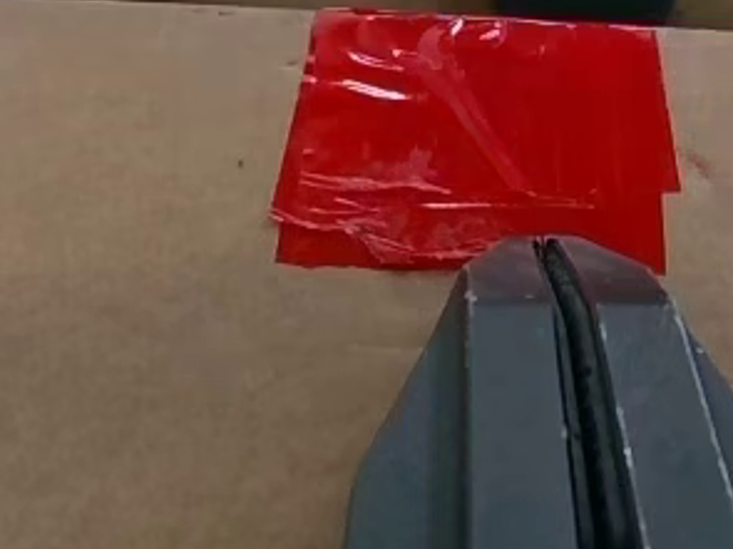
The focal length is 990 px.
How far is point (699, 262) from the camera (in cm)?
10.7
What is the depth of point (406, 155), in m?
0.12
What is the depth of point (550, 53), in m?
0.12
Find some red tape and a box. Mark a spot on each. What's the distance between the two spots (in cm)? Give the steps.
Red tape: pixel (446, 135), depth ≈ 11.6 cm
Box: pixel (26, 450), depth ≈ 9.3 cm
Difference across the image ≈ 5.1 cm
Depth difference = 11.6 − 9.3 = 2.3 cm
Distance = √(difference across the image² + depth difference²) = √(5.1² + 2.3²) = 5.6 cm
